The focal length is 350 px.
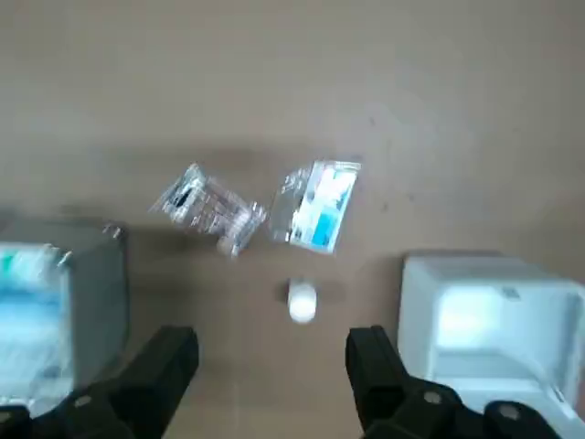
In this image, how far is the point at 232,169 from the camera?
1.444 ft

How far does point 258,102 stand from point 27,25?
0.910ft

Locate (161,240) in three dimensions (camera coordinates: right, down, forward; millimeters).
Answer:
(-174, 22, 457)

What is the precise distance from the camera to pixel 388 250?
46.0 cm

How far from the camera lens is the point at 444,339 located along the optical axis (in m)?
0.449

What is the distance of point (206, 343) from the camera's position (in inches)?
18.77

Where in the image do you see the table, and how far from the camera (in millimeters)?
(411, 74), 417 millimeters

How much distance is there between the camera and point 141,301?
1.552 feet

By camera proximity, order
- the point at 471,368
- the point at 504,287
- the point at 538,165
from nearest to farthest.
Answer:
1. the point at 504,287
2. the point at 471,368
3. the point at 538,165

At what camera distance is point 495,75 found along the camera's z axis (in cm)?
41.6

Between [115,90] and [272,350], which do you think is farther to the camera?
[272,350]

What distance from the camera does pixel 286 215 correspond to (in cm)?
45.0

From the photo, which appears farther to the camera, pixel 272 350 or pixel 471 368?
pixel 272 350

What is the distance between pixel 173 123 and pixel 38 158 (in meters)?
0.176

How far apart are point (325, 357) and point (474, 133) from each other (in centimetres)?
34.9

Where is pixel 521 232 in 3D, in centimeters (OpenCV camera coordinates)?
(29.4, 1.2, 45.6)

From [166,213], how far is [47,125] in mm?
177

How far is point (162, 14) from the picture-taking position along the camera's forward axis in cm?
40.2
